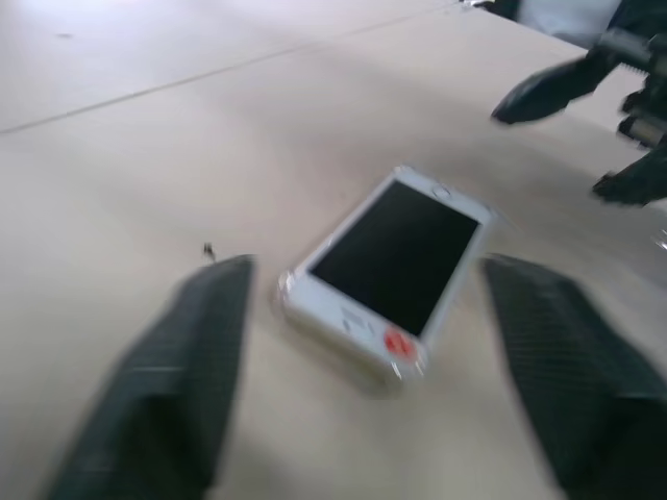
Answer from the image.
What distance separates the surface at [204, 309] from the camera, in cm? Roughly 7.1 centimetres
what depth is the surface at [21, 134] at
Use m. Roughly 0.187 metres
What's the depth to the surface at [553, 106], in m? Roughly 0.227 metres
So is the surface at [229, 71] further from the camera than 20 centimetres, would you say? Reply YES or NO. YES
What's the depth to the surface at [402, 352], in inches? Roughly 5.3 inches
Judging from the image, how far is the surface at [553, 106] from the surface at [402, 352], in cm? Roughly 17.8 centimetres
